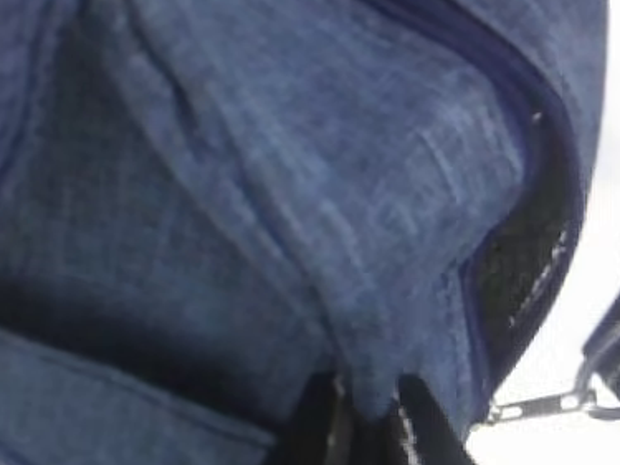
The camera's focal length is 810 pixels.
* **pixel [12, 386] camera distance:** 14 centimetres
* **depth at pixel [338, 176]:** 10 centimetres
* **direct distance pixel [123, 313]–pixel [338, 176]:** 4 centimetres
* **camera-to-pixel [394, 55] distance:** 11 centimetres
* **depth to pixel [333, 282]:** 9 centimetres
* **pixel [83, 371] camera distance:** 13 centimetres
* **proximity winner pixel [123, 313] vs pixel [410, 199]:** pixel [410, 199]
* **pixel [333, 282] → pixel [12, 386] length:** 7 centimetres
